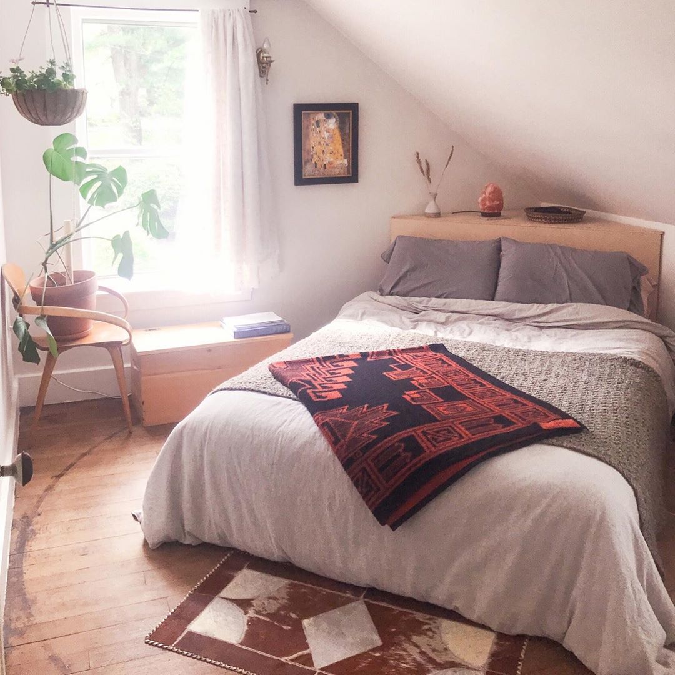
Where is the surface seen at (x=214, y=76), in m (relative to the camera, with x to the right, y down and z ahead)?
(-0.60, -1.27, 3.84)

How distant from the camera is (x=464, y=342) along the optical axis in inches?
130

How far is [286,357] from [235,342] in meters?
0.82

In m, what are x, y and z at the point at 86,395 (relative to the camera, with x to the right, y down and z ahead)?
(-1.30, 0.30, 4.07)

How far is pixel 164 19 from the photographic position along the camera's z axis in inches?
151

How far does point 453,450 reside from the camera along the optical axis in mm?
2264

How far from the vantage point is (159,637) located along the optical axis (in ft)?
7.26

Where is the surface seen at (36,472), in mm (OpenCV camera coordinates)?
(-1243, 556, 3250)

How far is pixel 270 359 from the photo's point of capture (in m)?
3.07

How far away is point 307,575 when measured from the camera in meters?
2.52

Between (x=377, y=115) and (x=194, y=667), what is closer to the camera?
(x=194, y=667)

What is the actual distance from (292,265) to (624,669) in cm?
285

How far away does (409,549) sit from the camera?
90.0 inches

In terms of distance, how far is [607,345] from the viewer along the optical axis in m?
3.21

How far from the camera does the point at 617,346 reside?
3184 millimetres

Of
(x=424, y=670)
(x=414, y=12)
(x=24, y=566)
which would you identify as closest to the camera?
(x=424, y=670)

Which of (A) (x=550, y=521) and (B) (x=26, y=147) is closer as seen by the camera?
(A) (x=550, y=521)

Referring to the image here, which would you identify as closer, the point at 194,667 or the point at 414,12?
the point at 194,667

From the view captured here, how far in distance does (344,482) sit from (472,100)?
2319mm

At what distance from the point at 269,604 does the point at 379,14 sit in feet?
8.55

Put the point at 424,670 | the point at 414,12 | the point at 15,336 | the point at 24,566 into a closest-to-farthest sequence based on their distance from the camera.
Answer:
the point at 424,670 < the point at 24,566 < the point at 414,12 < the point at 15,336

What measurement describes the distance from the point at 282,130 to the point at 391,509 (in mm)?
2532

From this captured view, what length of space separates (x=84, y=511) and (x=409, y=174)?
2.58m
